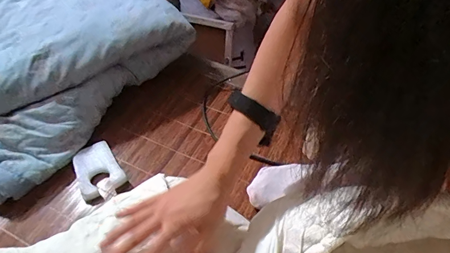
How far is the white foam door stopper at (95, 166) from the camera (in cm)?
60.2
